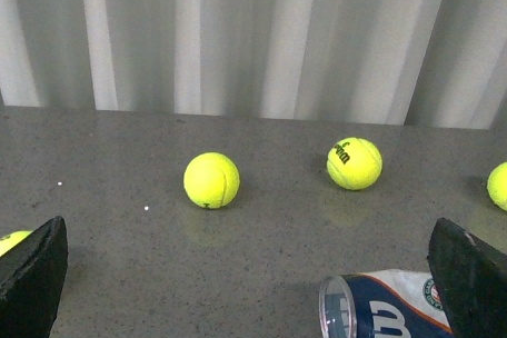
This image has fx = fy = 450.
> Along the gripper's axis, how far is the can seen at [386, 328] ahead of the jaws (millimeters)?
The can seen at [386, 328]: 145 millimeters.
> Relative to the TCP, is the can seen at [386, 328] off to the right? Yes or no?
Yes
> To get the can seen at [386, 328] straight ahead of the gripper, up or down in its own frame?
It's down in the gripper's frame.
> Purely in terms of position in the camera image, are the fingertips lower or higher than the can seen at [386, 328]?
The fingertips are higher in the camera image.
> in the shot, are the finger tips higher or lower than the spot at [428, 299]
The finger tips are higher in the shot.
